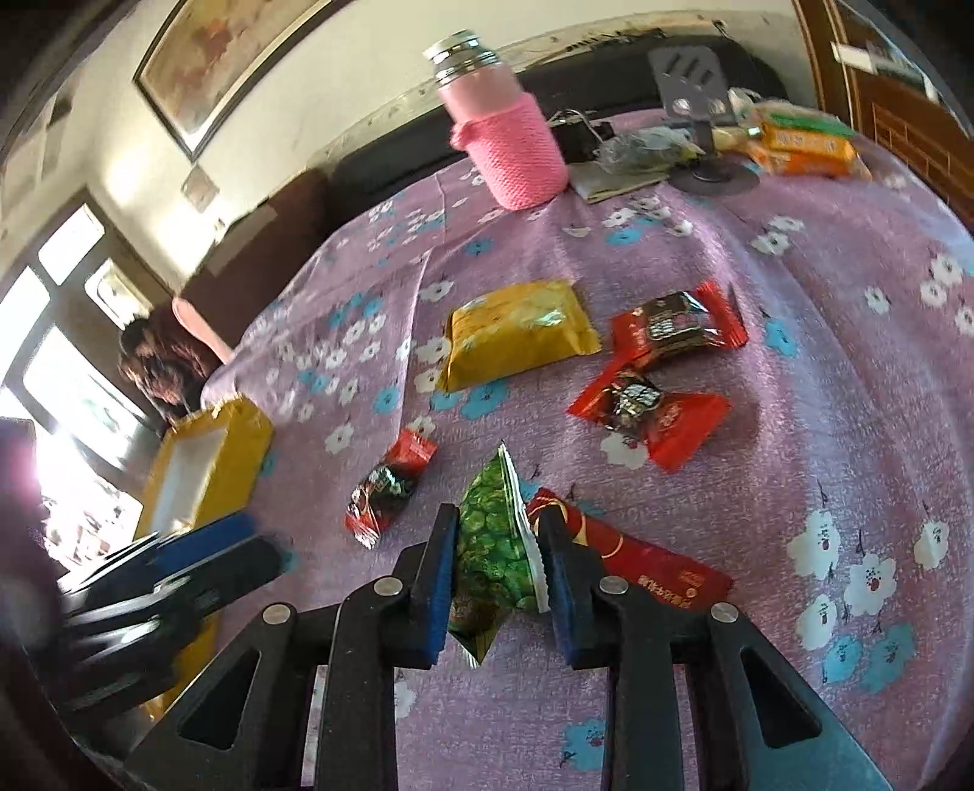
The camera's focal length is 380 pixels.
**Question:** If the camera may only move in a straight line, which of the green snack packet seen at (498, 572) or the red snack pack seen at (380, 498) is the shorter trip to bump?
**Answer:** the green snack packet

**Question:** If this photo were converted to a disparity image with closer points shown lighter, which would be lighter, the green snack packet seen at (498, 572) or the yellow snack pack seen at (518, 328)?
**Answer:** the green snack packet

